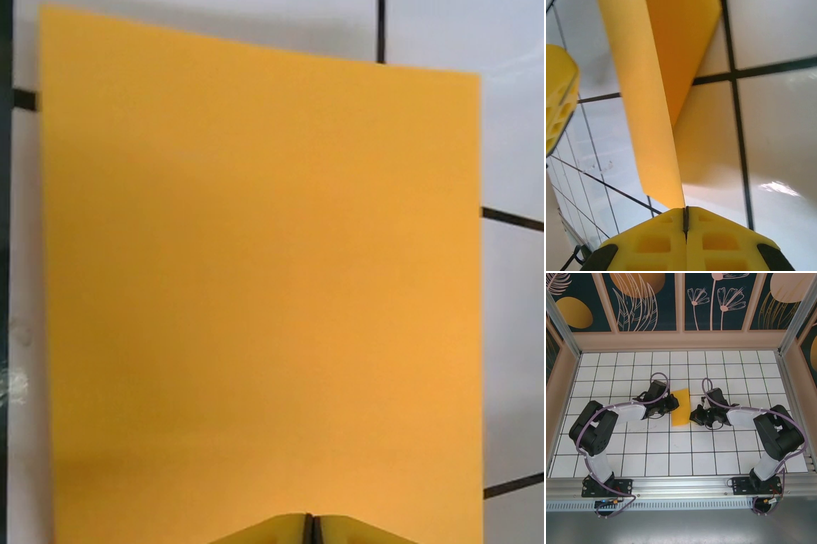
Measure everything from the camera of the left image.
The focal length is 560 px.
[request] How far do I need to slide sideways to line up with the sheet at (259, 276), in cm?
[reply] left by 1.3 cm
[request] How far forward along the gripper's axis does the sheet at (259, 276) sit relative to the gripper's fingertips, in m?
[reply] 0.061 m
